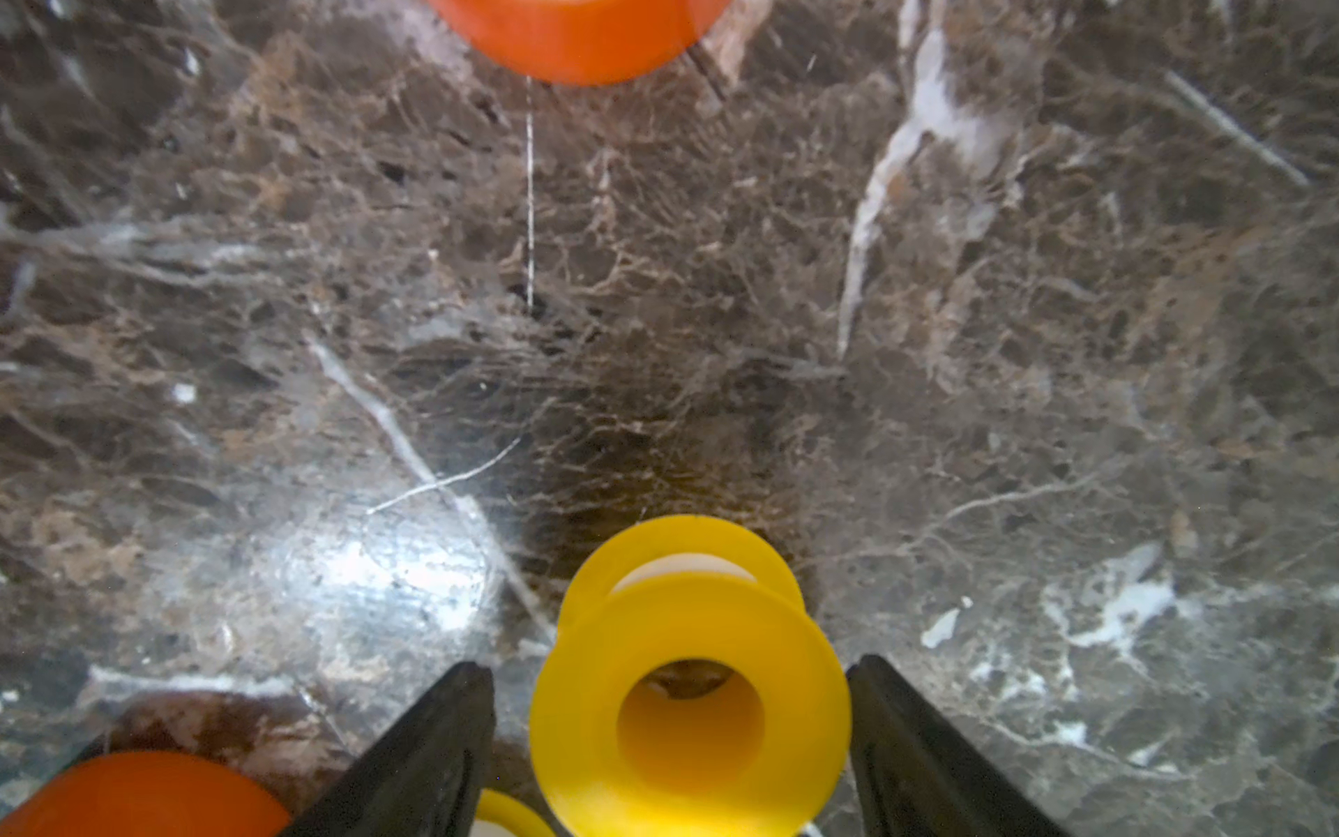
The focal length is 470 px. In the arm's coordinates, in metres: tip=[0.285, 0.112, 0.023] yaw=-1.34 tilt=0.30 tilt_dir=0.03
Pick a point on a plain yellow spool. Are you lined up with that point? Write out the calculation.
Plain yellow spool: at (690, 717)
Going straight down, the gripper lands at: (666, 637)
Gap right in the image ≈ 0.005 m
Gap up in the image ≈ -0.014 m
Image right, in the arm's axes = (cos(yaw), sin(yaw)) = (cos(-1.34), sin(-1.34)) = (0.229, -0.973)
Image up, in the arm's axes = (-sin(yaw), cos(yaw)) = (0.973, 0.229)
Move = gap right × image right + gap up × image up = 0.005 × (0.229, -0.973) + (-0.014) × (0.973, 0.229) = (-0.012, -0.008) m
Target = tip + move = (0.285, 0.112) + (-0.012, -0.008) = (0.273, 0.104) m
Length of the move = √((-0.012)² + (-0.008)²) = 0.014 m
Lined up (within 0.02 m)? 0.014 < 0.02, so yes
